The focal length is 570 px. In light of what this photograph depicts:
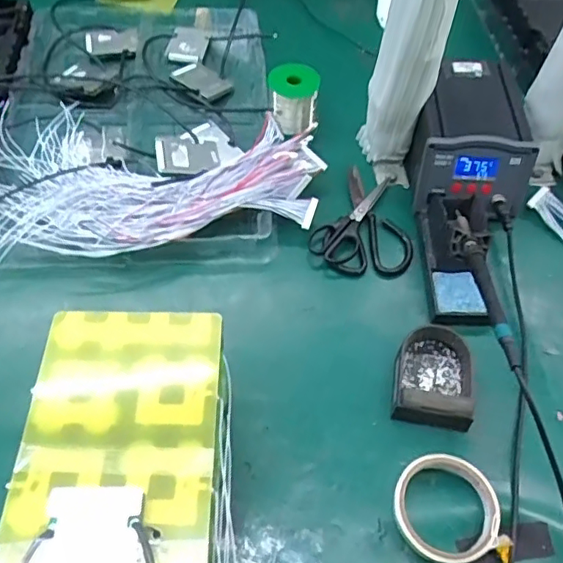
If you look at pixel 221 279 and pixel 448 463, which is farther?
pixel 221 279

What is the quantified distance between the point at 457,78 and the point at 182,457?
59.4 cm

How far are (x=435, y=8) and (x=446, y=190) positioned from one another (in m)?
0.203

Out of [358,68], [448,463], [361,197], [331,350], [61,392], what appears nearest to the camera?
[61,392]

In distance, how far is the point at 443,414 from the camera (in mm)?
551

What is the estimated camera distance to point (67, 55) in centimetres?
88.4

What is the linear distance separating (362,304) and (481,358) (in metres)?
0.142

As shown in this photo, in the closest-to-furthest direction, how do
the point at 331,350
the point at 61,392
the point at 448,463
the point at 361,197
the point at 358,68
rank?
1. the point at 61,392
2. the point at 448,463
3. the point at 331,350
4. the point at 361,197
5. the point at 358,68

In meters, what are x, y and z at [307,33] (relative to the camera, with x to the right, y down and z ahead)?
(0.046, -0.434, 0.997)

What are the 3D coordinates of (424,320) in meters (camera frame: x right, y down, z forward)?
(0.159, 0.043, 0.631)

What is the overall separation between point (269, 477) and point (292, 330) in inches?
6.63

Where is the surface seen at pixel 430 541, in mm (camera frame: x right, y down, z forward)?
(133, 231, 507)

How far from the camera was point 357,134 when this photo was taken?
2.621ft

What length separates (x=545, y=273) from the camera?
0.674m

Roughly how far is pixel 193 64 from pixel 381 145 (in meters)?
0.323

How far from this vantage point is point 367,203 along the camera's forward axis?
0.717 meters

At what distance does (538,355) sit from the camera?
0.608 meters

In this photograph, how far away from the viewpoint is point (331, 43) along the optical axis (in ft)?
3.157

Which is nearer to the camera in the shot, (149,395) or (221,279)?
(149,395)

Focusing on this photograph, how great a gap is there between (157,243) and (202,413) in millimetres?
265

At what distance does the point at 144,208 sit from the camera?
2.139 ft

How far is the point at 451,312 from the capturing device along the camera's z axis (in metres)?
0.634

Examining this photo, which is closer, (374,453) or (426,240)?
(374,453)
